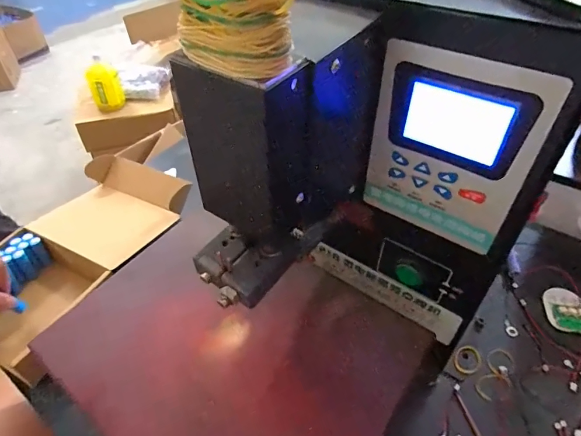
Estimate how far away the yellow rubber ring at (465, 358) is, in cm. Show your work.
Endpoints: (467, 345), (467, 375)
Physical span ≈ 3.3 cm
Span in pixels = 375 − 345 = 30 px
Focal length ≈ 400 px
Depth = focal length × physical span / span in pixels = 400 × 3.3 / 30 = 44.0 cm
